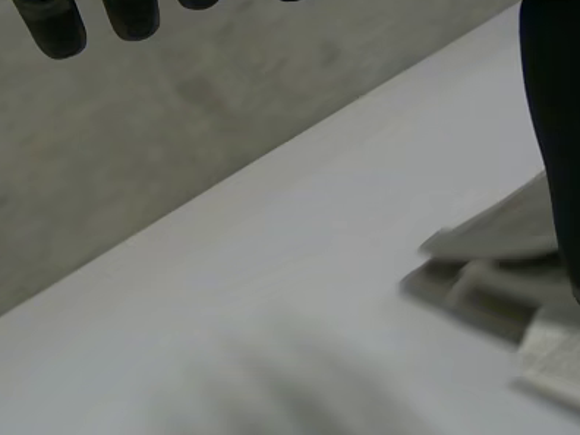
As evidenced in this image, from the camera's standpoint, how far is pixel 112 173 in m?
0.67

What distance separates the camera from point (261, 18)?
2.331ft

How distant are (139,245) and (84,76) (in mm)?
196

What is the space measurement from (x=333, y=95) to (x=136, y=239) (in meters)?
0.32

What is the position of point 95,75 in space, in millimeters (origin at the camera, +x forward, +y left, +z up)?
(645, 215, 158)

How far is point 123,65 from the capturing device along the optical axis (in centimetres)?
65.4

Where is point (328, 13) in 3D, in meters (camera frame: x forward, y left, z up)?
(0.747, -0.051, 0.265)

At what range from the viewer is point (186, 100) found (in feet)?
2.27

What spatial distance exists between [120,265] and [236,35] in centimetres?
30.8

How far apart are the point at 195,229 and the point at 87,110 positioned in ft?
0.62

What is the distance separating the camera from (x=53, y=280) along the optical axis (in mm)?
665

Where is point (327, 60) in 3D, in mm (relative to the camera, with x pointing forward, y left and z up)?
(758, -50, 207)

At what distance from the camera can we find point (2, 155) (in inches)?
24.44

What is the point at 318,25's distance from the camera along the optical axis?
74.4 centimetres

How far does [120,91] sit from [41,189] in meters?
0.14

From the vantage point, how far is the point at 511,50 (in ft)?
2.16

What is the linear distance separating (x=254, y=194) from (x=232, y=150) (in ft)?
0.45

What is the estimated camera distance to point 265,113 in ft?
2.41
